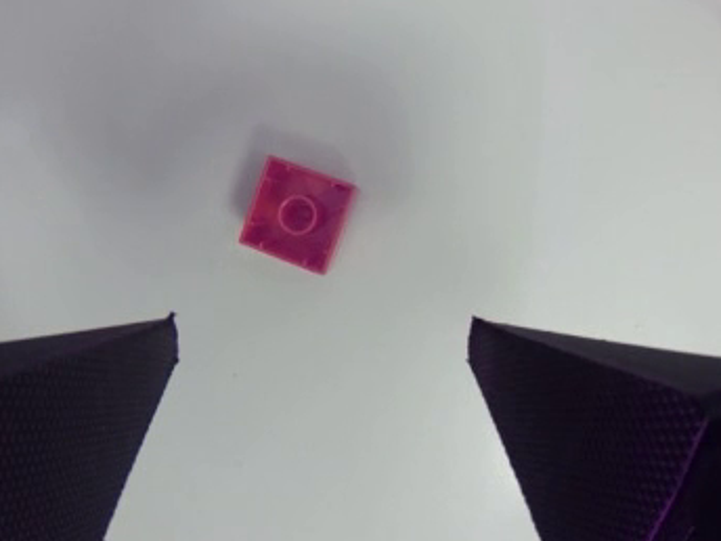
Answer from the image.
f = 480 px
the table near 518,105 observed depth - 7 inches
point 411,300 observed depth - 7 inches
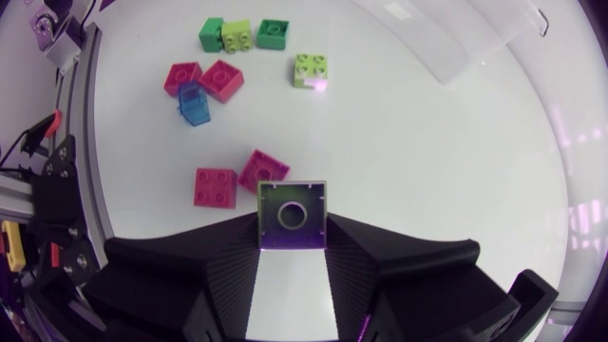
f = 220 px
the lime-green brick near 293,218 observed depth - 4 inches
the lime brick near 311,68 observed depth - 8 inches
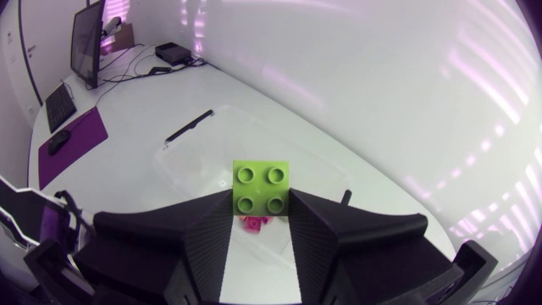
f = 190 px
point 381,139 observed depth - 20 inches
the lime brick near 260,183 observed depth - 4 inches
